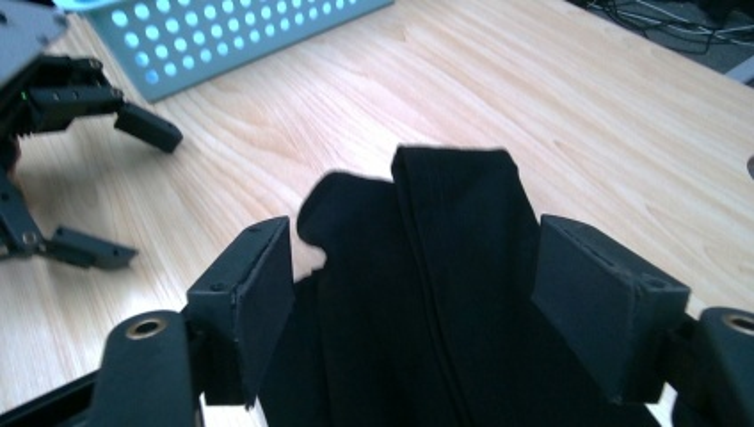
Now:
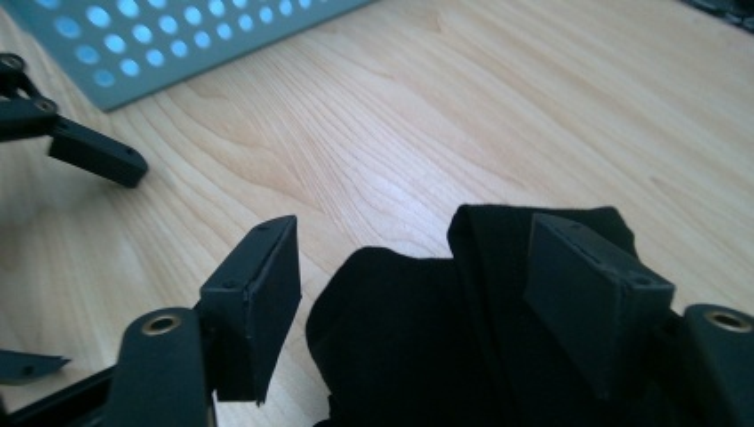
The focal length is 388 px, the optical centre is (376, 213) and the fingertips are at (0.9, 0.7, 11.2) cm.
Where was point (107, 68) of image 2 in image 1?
[155, 70]
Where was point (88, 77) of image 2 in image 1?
[141, 77]
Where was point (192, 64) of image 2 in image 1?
[215, 67]
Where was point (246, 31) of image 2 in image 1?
[255, 42]
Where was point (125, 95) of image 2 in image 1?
[165, 90]
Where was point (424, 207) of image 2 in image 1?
[384, 162]
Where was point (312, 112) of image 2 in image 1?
[304, 101]
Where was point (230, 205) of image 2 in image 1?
[244, 163]
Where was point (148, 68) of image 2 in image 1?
[183, 70]
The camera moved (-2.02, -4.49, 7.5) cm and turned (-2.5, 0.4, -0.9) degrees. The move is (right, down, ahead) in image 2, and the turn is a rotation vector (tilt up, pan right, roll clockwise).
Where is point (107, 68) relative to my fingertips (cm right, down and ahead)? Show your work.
In image 1: (155, 70)
Lens distortion: small
Corrected for the turn = (155, 70) rotated by (2.5, -0.4, 0.9) degrees = (150, 46)
Disparity in x = 150 − 107 = 43 px
Pixels from centre = 150 − 376 = -226 px
Depth = (focal length × move right − pixels from centre × move ahead) / disparity = (388 × (-2.02) − (-226) × 7.5) / 43 = (-783.76 − (-1695)) / 43 = 911.24 / 43 = 21.2 cm
Right of the camera = (x − centre x) × depth / focal length = (107 − 376) × 21.2 / 388 = -14.7 cm
Down from the camera = (y − centre y) × depth / focal length = (68 − 213) × 21.2 / 388 = -7.9 cm
Offset = (right, down, depth) − fingertips = (-14.7, -7.9, 21.2) − (0.9, 0.7, 11.2) = (-15.6, -8.6, 10.0) cm
Would the fingertips close on that exact spot? no
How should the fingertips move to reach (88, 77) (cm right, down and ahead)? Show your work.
In image 1: (141, 77)
Lens distortion: small
Corrected for the turn = (141, 77) rotated by (2.5, -0.4, 0.9) degrees = (136, 53)
Disparity in x = 136 − 88 = 48 px
Pixels from centre = 136 − 376 = -240 px
Depth = (focal length × move right − pixels from centre × move ahead) / disparity = (388 × (-2.02) − (-240) × 7.5) / 48 = (-783.76 − (-1800)) / 48 = 1016.24 / 48 = 21.2 cm
Right of the camera ≈ -15.9 cm
Down from the camera ≈ -7.5 cm
Offset = (right, down, depth) − fingertips = (-15.9, -7.5, 21.2) − (0.9, 0.7, 11.2) = (-16.8, -8.2, 10.0) cm
Would the fingertips close on that exact spot? no
